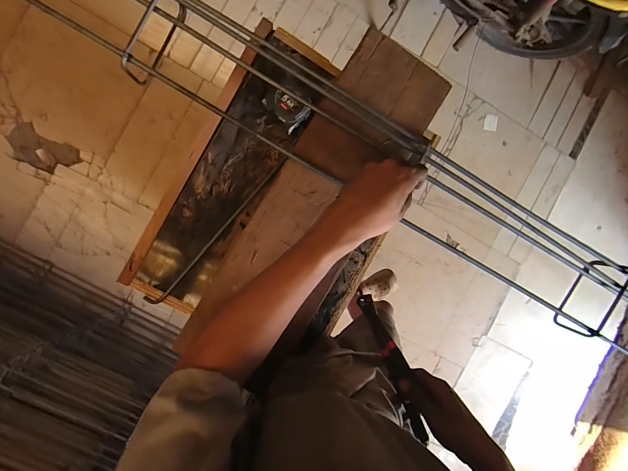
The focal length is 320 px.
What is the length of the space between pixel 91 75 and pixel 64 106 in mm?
171

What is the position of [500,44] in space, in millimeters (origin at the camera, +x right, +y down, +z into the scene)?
(880, -898, 1490)

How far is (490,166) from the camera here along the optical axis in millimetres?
1589

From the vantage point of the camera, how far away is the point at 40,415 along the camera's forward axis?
86.9 centimetres

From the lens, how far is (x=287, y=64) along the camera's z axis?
0.383 meters

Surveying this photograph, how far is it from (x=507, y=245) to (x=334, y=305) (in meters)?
1.493

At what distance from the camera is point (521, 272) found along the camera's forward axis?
169.1 cm

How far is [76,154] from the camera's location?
133.6 centimetres

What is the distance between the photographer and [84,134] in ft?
4.356

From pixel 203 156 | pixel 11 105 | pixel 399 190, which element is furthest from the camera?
pixel 11 105

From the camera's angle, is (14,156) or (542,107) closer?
(14,156)

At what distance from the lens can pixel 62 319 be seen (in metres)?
1.305

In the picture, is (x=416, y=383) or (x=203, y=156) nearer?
(x=416, y=383)

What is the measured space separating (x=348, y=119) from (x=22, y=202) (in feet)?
5.081

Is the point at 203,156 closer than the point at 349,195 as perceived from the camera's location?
No

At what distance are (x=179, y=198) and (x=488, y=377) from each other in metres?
1.840

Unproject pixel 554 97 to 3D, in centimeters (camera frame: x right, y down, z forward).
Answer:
(124.6, -71.5, 164.0)

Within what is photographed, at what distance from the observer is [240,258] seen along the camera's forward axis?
39.3cm

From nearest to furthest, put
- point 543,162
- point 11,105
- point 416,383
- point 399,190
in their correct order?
point 399,190 < point 416,383 < point 11,105 < point 543,162

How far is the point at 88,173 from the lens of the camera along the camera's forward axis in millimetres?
1340

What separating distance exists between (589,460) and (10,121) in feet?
11.023

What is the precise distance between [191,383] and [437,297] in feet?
4.980

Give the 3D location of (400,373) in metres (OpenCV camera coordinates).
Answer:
(0.129, 0.206, 0.471)
